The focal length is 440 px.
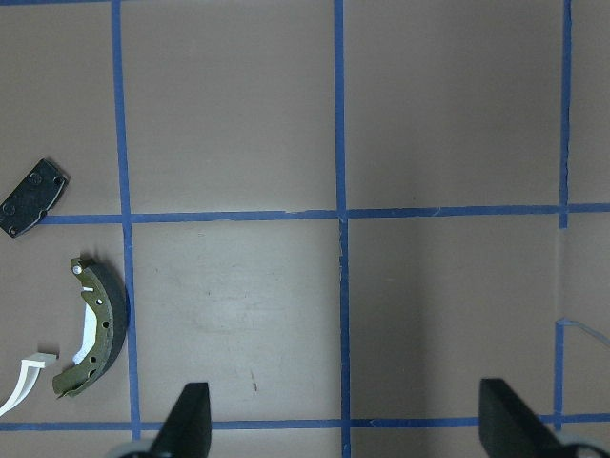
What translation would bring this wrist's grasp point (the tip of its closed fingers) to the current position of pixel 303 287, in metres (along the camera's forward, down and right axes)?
(0.332, 0.006, -0.017)

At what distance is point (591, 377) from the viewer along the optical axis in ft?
1.635

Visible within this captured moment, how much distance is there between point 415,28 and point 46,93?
404mm

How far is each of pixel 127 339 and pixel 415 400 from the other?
13.08 inches

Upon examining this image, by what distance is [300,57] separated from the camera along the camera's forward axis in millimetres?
474

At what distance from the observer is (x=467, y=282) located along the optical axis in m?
0.491

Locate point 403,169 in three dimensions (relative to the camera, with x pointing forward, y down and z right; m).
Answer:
(0.482, -0.067, 0.105)

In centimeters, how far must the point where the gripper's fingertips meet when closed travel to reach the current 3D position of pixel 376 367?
35.8

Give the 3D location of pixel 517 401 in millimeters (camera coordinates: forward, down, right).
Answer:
(127, 49, 60)

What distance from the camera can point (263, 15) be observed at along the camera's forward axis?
47.1cm

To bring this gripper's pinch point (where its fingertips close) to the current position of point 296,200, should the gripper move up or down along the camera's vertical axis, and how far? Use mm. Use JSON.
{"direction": "up", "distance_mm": 90}

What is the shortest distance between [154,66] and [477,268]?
1.364 ft

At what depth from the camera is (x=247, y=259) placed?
49.0 centimetres

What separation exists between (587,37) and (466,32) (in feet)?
0.429

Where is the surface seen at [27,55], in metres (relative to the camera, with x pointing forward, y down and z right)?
(0.476, -0.189, -0.303)

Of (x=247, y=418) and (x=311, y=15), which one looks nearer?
(x=311, y=15)

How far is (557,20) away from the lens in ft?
1.543

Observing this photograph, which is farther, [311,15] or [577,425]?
[577,425]

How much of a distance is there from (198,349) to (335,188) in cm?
23.7

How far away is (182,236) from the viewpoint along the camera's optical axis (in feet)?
1.604

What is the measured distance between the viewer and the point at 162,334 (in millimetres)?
497

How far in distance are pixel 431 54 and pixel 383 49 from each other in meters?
0.051

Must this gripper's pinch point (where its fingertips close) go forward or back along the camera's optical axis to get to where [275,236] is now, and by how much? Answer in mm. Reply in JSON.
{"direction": "forward", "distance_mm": 328}

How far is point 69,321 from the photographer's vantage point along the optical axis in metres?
0.497
